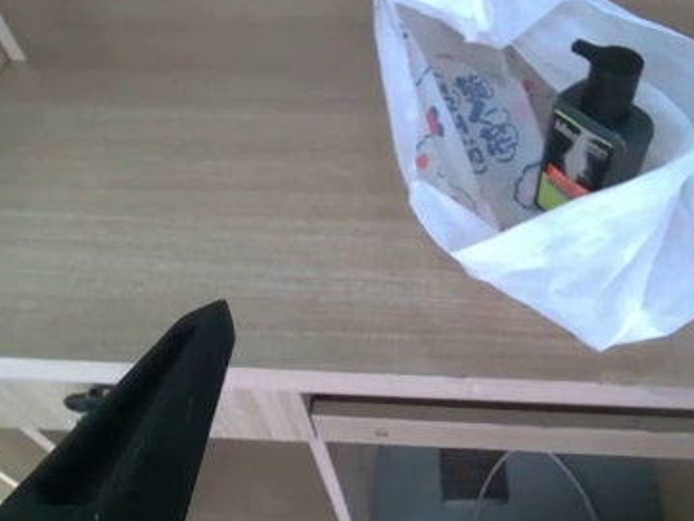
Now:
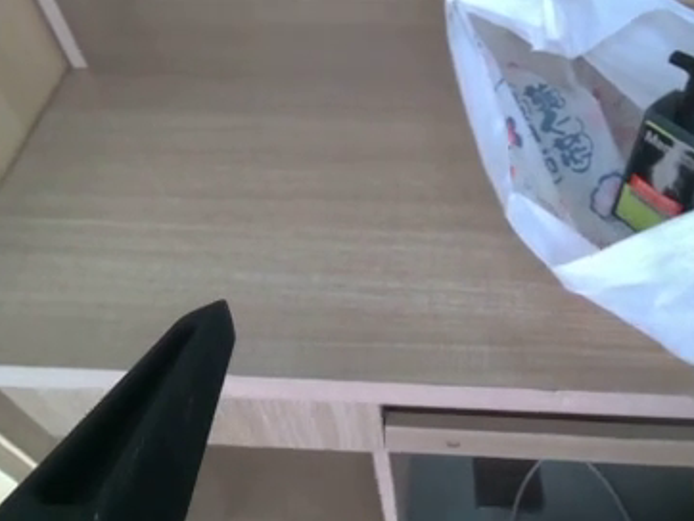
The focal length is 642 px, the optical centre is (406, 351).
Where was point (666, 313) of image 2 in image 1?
[562, 298]
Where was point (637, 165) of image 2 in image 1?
[551, 154]
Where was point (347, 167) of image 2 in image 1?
[277, 158]
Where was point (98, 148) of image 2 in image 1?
[31, 140]
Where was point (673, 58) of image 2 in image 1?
[576, 47]
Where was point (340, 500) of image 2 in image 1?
[302, 494]
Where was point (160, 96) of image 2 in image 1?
[96, 89]
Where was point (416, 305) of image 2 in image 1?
[334, 294]
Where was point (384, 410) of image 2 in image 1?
[309, 399]
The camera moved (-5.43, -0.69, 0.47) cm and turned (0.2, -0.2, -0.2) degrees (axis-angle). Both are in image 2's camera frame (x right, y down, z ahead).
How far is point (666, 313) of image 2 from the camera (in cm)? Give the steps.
Match in image 1: (562, 298)
Lens distortion: small
Without the rotation = (562, 298) rotated by (-0.2, 0.2, 0.2) degrees = (565, 301)
Shift in x = 565 − 666 = -101 px
Pixels from centre = 565 − 406 = 159 px
Depth = (focal length × move right − pixels from centre × move ahead) ÷ shift = (642 × (-5.43) − 159 × 0.47) ÷ (-101) = (-3486.06 − 74.73) ÷ (-101) = -3560.79 ÷ (-101) = 35.3 cm
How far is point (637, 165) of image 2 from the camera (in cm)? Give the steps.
Match in image 1: (551, 154)
Lens distortion: small
Without the rotation = (551, 154) rotated by (-0.2, 0.2, 0.2) degrees = (554, 157)
Shift in x = 554 − 637 = -83 px
Pixels from centre = 554 − 406 = 148 px
Depth = (focal length × move right − pixels from centre × move ahead) ÷ shift = (642 × (-5.43) − 148 × 0.47) ÷ (-83) = (-3486.06 − 69.56) ÷ (-83) = -3555.62 ÷ (-83) = 42.8 cm
